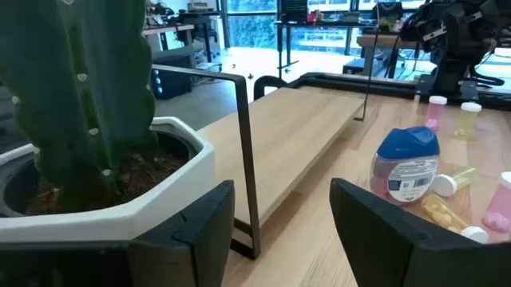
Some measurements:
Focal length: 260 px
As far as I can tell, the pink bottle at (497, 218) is 275 millimetres from the camera.
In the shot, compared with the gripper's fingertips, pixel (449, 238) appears lower.
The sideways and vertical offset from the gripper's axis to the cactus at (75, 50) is 89 millimetres to the left and 56 millimetres up.
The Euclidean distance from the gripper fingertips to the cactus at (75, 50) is 108 millimetres.
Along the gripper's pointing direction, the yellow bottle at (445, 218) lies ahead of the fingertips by 141 millimetres.
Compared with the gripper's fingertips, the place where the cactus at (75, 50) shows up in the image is higher.
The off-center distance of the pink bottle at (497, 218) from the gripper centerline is 246 millimetres to the right.
